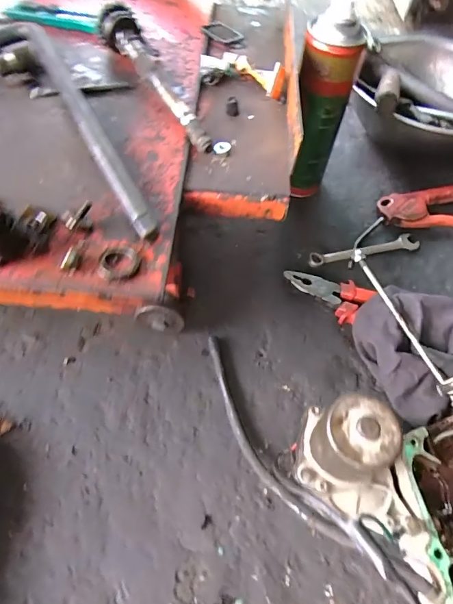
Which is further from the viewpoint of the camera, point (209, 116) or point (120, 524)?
point (209, 116)

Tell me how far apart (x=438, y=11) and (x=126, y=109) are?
854 millimetres

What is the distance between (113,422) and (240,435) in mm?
122

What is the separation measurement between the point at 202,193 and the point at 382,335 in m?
0.221

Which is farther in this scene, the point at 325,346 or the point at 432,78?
the point at 432,78

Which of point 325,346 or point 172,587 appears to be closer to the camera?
point 172,587

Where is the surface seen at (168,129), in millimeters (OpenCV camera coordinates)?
(-52, -154, 353)

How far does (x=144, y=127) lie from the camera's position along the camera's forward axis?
350mm

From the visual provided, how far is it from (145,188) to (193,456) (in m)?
0.238

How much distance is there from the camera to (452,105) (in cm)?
56.7

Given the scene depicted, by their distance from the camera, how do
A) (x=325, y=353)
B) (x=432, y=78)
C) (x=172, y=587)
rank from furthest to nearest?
(x=432, y=78), (x=325, y=353), (x=172, y=587)

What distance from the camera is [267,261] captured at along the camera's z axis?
495 mm

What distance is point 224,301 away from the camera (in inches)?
17.93

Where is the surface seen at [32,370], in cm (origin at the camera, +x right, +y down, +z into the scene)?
(-19.4, 6.8, 39.5)

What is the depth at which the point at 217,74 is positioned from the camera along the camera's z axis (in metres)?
0.396

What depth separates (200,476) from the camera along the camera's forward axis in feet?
1.156

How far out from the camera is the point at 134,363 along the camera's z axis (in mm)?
410

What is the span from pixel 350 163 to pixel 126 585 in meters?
0.587

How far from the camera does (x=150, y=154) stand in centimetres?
33.1

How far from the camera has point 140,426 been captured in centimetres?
37.7

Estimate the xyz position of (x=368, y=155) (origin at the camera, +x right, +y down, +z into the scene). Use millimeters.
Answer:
(222, -229, 617)

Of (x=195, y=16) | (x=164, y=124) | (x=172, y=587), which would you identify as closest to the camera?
(x=172, y=587)

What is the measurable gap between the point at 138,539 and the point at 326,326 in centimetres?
27.8
